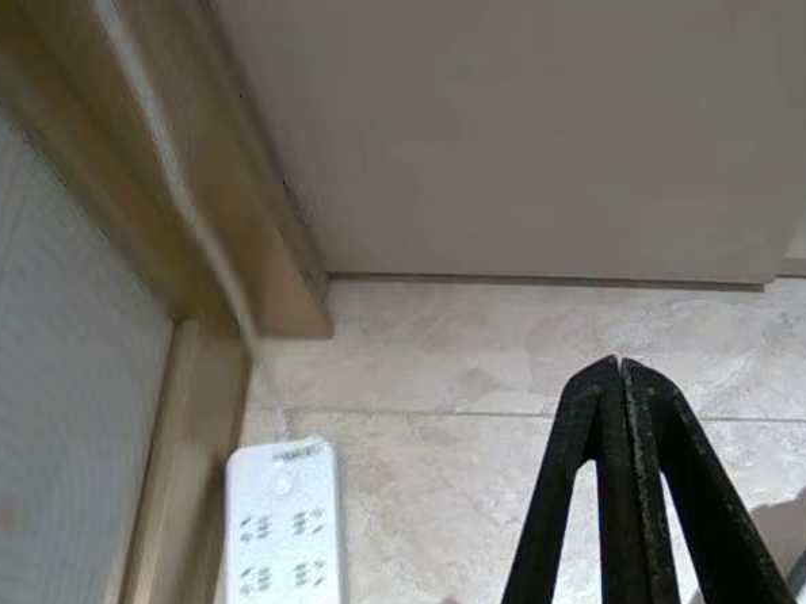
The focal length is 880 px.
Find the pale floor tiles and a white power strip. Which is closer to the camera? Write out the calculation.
Pale floor tiles: pixel (515, 373), depth ≈ 81.4 cm
White power strip: pixel (286, 581), depth ≈ 72.6 cm
Comparison: 72.6 < 81.4
Answer: white power strip
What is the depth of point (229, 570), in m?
0.731
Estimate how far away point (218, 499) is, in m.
0.792
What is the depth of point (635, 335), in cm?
82.7
